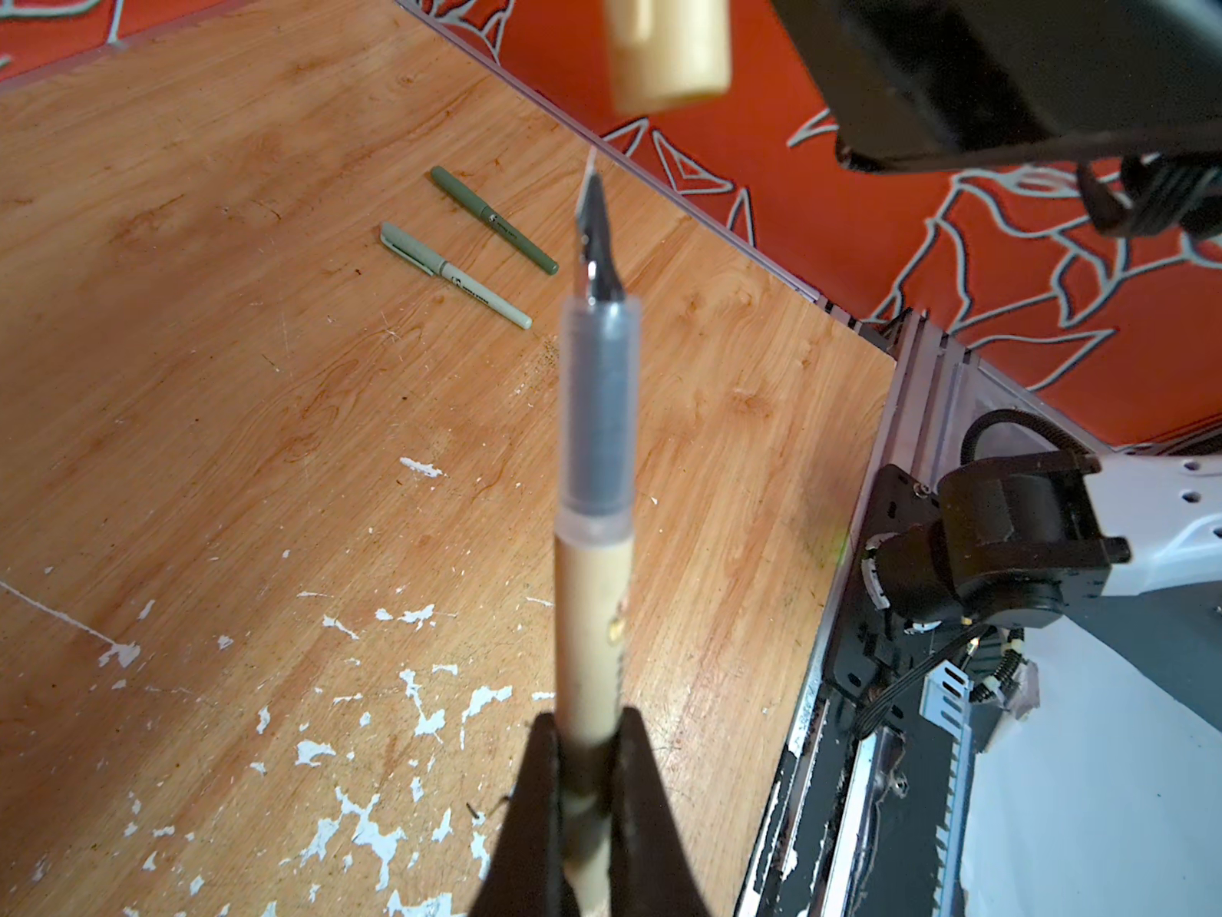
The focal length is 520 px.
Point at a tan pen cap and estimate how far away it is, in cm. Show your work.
Position in the image: (667, 56)
Endpoints: (608, 58), (731, 54)
Size in pixels = √((731 − 608)² + (58 − 54)²) = 123 px
Real size ≈ 1.2 cm
Distance from the camera = focal length × real size ÷ size in pixels = 520 × 1.2 ÷ 123 = 5.1 cm
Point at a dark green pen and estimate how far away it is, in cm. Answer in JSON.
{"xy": [492, 220], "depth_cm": 45.3}
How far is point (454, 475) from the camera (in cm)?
35.3
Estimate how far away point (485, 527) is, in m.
0.34
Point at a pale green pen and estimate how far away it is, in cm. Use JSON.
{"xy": [456, 275], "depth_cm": 41.6}
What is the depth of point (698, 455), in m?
0.41
